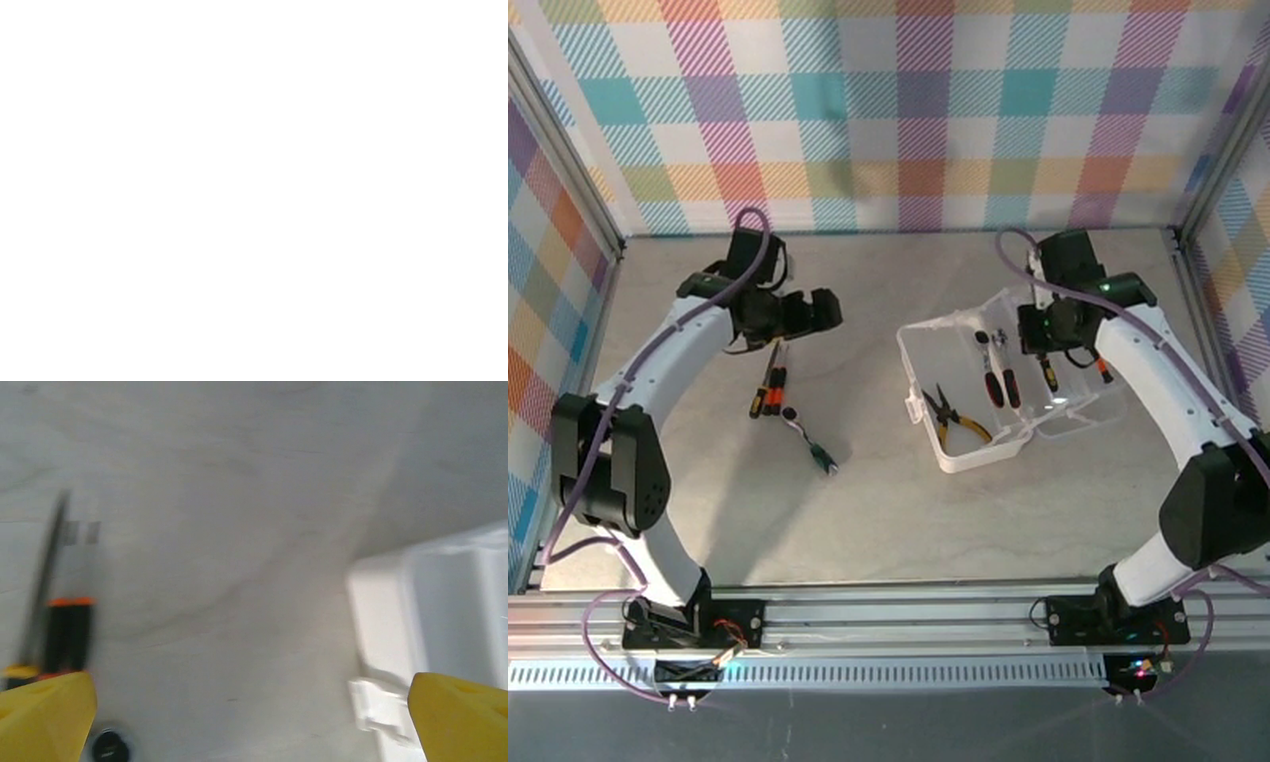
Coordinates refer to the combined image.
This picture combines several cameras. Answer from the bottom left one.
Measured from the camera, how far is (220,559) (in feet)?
0.794

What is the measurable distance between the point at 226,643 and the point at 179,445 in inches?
6.07

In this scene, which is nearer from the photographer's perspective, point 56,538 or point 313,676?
point 56,538

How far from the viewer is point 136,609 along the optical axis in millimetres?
220

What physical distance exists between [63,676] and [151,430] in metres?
0.192

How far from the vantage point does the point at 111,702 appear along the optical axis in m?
0.214

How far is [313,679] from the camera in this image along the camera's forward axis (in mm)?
272

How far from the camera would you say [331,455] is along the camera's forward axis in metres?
0.279

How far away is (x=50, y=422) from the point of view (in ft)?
0.661

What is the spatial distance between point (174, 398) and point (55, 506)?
11.5 cm

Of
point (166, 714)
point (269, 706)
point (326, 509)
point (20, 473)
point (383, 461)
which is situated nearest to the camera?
point (20, 473)

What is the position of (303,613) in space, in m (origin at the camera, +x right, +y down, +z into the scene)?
(0.047, 0.035, 0.268)

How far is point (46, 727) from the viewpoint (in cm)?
7.2

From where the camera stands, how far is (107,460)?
0.213 metres

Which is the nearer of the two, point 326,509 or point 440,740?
point 440,740

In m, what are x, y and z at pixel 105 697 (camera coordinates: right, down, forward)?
(-0.099, 0.086, 0.212)

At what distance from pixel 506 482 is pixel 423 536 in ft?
0.507
